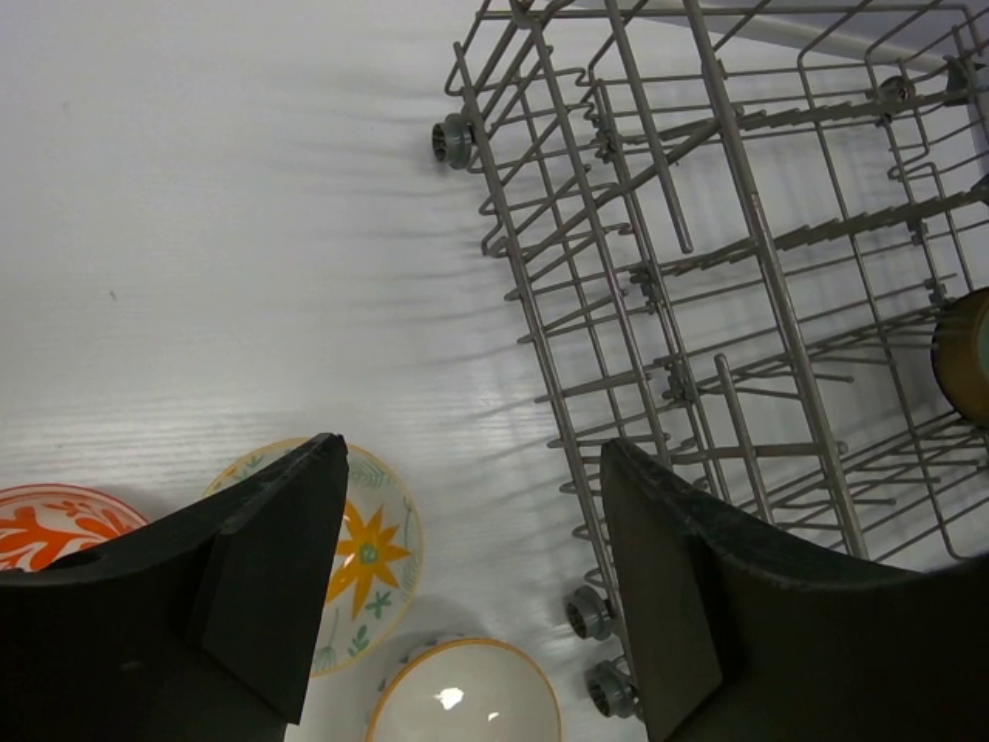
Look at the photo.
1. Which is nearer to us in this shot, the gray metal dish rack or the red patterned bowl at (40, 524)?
red patterned bowl
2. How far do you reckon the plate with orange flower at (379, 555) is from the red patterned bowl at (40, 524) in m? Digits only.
0.17
